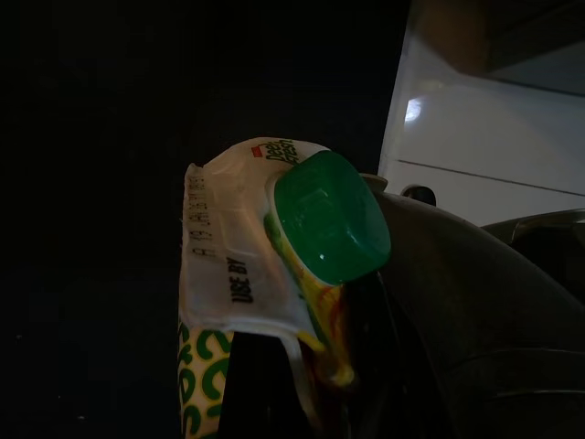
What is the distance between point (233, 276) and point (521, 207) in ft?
2.24

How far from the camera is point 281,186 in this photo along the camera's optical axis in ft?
0.25

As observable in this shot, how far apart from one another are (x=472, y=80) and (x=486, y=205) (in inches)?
8.00

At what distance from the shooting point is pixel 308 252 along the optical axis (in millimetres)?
69

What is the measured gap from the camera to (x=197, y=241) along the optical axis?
0.231 feet

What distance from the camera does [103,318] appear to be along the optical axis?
1.469ft

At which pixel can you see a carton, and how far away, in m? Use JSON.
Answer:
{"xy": [248, 275], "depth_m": 0.067}

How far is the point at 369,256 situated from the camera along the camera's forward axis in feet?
0.22

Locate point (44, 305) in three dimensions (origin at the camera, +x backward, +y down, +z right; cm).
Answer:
(-43.5, 10.5, -29.4)

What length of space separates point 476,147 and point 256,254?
62.0 cm

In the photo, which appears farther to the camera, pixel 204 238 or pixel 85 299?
pixel 85 299

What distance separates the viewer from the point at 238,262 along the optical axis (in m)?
0.07

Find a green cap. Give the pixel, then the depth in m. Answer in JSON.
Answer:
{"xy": [326, 219], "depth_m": 0.067}

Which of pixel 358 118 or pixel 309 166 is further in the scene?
pixel 358 118

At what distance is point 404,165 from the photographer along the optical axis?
0.59 meters

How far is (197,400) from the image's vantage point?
73 millimetres

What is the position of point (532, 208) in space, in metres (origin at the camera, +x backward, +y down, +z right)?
(-0.626, -0.015, 0.400)

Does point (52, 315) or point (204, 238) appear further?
point (52, 315)
